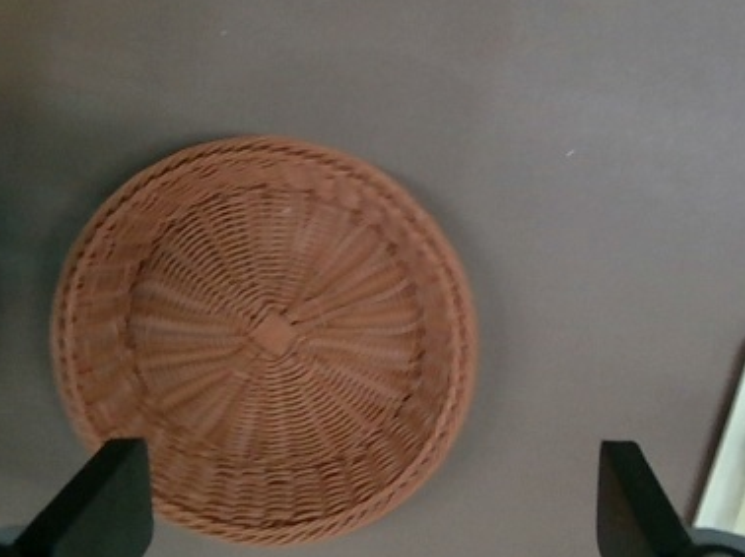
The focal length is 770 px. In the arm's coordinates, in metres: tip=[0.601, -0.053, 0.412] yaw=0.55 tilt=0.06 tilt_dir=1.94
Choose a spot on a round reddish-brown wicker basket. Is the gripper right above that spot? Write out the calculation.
Round reddish-brown wicker basket: at (267, 315)
Going straight down, the gripper lands at: (410, 230)
Error right in the image ≈ -0.108 m
Error up in the image ≈ -0.069 m
Image right, in the arm's axes = (cos(yaw), sin(yaw)) = (cos(0.55), sin(0.55)) = (0.853, 0.523)
Image up, in the arm's axes = (-sin(yaw), cos(yaw)) = (-0.523, 0.853)
Move = error right × image right + error up × image up = -0.108 × (0.853, 0.523) + (-0.069) × (-0.523, 0.853) = (-0.056, -0.115) m
Target = tip + move = (0.601, -0.053) + (-0.056, -0.115) = (0.545, -0.168) m
Distance to move = √((-0.056)² + (-0.115)²) = 0.128 m
Lined up (within 0.02 m)? 0.128 ≥ 0.02, so no
